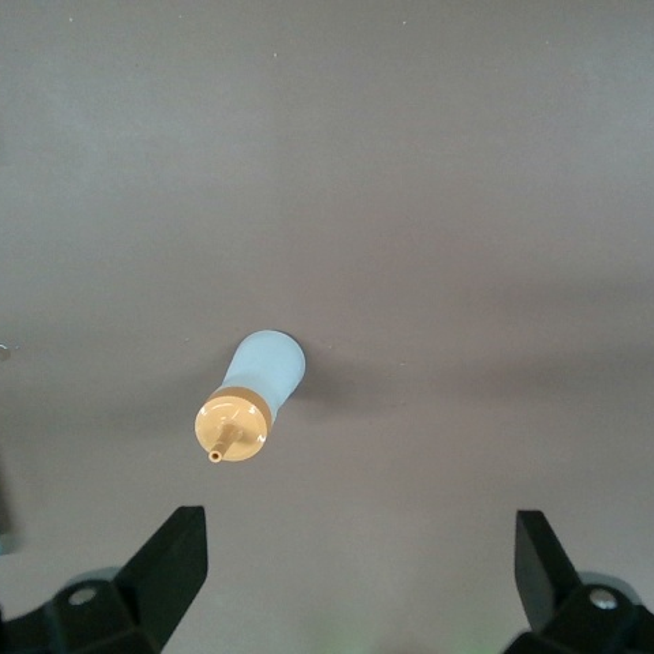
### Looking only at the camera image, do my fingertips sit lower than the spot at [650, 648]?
No.

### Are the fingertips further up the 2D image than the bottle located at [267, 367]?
No.

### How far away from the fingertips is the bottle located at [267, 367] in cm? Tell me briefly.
From the end effector fingertips to the bottle located at [267, 367] it is 31.2 cm.

